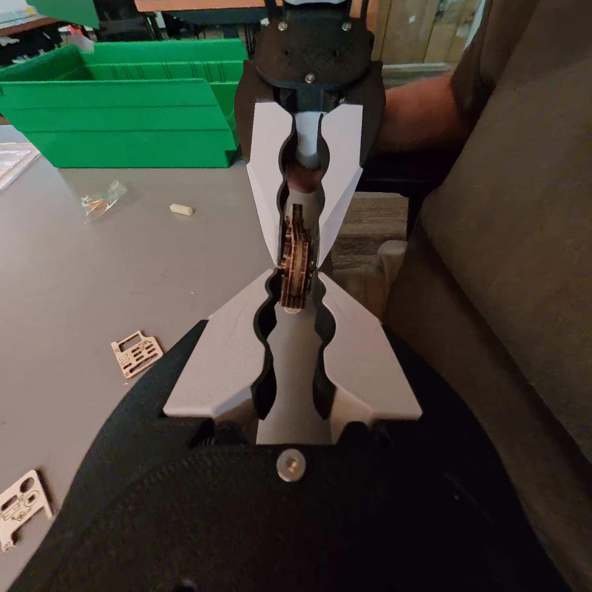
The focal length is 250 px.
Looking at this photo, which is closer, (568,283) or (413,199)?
(568,283)

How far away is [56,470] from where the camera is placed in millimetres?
149

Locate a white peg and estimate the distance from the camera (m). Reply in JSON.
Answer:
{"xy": [181, 210], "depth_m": 0.290}

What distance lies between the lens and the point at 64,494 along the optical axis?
142mm

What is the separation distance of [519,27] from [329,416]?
0.962 feet

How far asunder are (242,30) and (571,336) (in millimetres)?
1687

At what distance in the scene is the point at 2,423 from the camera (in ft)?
0.54

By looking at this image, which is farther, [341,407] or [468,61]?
[468,61]

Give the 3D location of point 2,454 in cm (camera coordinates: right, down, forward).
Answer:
(-18.3, 9.9, 15.5)

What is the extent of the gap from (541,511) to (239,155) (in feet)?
1.49

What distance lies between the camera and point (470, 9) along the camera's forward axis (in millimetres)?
2898

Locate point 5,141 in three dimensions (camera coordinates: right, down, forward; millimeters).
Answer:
(-502, -267, 430)

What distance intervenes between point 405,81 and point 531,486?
4189 millimetres

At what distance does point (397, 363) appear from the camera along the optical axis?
3.06 inches

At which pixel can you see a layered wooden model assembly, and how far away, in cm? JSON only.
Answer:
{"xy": [295, 272], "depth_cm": 14.0}

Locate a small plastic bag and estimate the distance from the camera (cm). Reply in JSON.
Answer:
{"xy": [102, 200], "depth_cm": 31.0}

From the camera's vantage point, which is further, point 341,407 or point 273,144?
point 273,144

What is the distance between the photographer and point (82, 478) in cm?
5.1

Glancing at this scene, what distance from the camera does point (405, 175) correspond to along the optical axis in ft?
0.95

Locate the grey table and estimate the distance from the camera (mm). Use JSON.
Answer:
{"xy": [96, 272], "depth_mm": 245}

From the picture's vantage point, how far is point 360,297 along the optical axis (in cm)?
31.3
